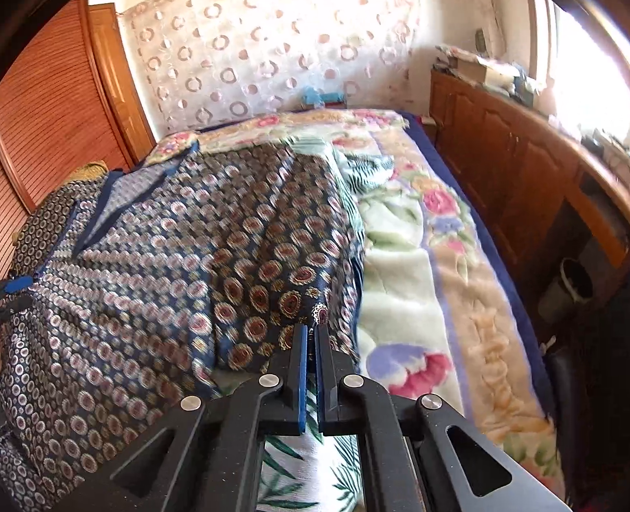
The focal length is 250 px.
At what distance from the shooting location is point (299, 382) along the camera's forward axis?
7.8cm

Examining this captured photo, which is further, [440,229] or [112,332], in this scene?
[440,229]

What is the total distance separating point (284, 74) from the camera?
162.1 cm

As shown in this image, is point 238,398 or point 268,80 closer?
point 238,398

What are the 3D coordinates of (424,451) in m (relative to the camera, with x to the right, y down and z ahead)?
(0.031, 0.053, 0.049)

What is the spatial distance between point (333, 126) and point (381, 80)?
3.273ft

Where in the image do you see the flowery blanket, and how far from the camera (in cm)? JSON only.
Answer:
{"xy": [442, 276], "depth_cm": 49.4}

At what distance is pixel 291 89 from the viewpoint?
1.72 m

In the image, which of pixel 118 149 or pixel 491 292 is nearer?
pixel 491 292

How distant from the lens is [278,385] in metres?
0.07

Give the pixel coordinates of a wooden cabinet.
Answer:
[515,162]

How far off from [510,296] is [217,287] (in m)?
0.56

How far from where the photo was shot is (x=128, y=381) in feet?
0.45

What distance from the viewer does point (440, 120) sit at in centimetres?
158.2

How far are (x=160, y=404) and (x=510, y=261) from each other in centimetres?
139.8

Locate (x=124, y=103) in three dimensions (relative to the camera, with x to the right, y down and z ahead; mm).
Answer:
(-1598, -1330, 1381)

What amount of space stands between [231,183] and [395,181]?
0.60 meters

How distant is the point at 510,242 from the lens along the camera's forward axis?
38.73 inches

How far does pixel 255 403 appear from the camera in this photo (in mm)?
65
